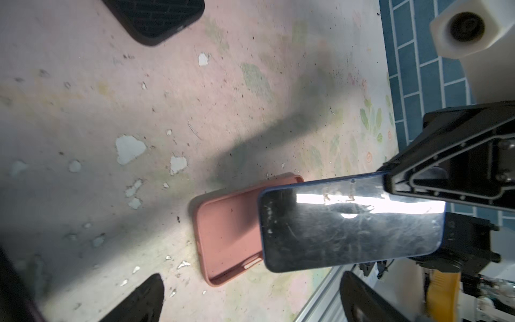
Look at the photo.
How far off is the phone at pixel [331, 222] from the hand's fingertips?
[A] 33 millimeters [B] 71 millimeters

[B]

